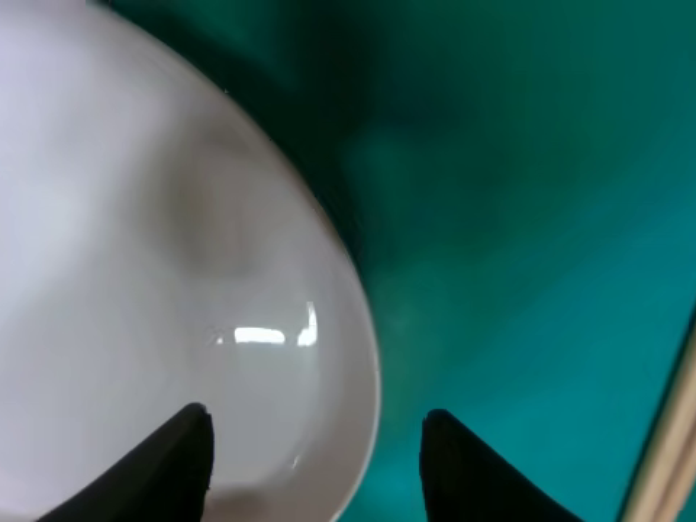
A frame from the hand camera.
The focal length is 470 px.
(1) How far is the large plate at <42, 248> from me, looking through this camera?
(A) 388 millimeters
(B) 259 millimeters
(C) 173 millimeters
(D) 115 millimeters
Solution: D
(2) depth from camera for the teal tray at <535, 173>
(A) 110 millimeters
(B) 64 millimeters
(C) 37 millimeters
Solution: A
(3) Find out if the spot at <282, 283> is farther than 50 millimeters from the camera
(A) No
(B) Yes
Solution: B
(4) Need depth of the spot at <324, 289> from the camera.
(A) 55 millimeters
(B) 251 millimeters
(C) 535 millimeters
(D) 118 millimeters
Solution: D
